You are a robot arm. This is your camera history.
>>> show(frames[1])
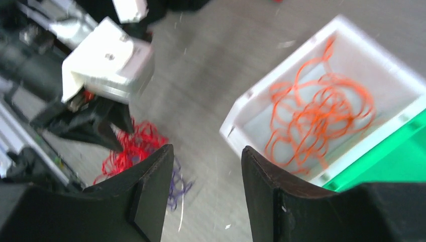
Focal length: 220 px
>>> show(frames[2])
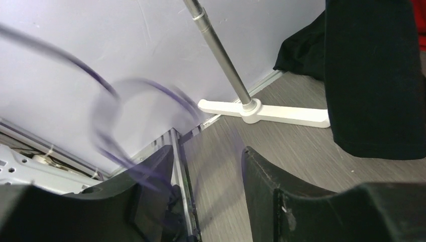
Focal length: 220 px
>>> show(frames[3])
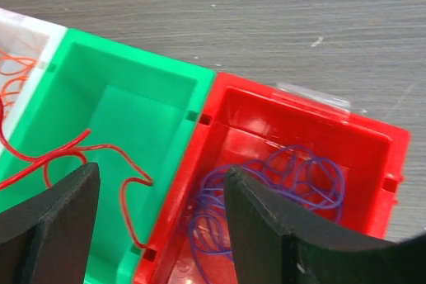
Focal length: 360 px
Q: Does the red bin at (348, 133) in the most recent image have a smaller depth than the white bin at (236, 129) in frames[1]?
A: yes
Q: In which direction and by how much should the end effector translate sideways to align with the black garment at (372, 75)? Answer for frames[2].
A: right: 13.3 centimeters
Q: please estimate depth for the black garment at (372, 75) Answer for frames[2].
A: about 17.1 centimeters
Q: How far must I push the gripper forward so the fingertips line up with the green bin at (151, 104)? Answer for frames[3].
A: about 14.1 centimeters
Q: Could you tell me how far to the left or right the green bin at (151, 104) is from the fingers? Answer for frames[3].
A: left: 1.0 centimeters
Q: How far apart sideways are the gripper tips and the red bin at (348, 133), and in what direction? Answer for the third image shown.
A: right: 11.5 centimeters
